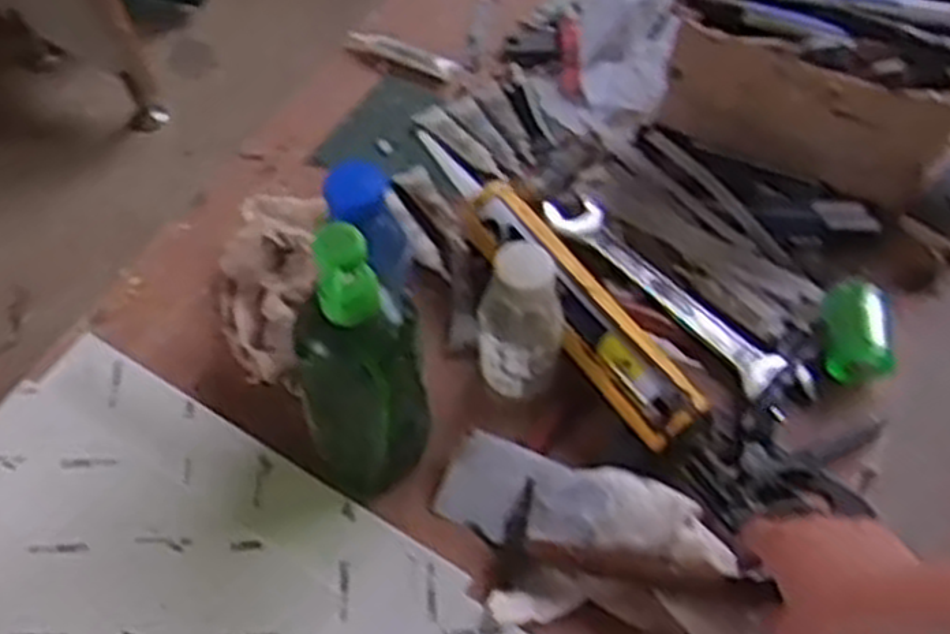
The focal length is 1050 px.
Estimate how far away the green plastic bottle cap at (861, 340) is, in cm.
83.3
